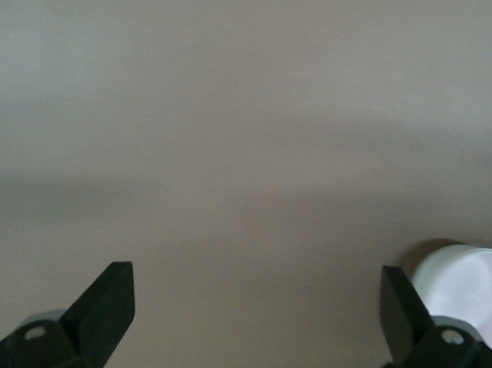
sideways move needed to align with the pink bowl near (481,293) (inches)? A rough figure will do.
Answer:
Just about 8 in to the right.
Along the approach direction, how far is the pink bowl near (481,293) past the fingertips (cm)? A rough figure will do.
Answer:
Roughly 25 cm.
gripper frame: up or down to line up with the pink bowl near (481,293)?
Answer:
You'd move down.
